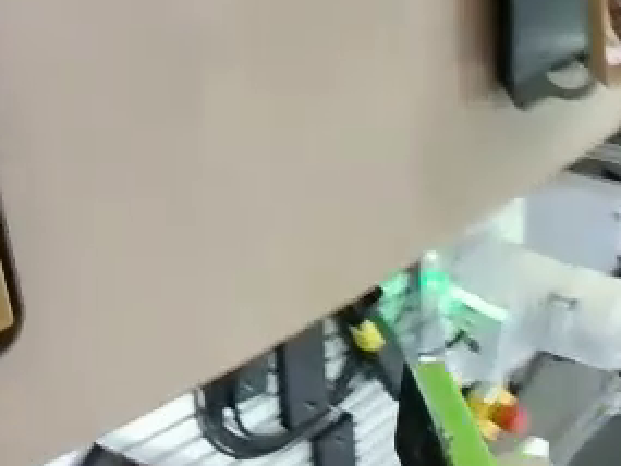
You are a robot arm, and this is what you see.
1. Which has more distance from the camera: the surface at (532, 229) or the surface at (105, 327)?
the surface at (532, 229)
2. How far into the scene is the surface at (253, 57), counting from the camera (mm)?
504 millimeters
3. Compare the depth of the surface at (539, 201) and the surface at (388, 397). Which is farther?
the surface at (539, 201)
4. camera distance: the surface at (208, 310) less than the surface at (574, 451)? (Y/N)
Y
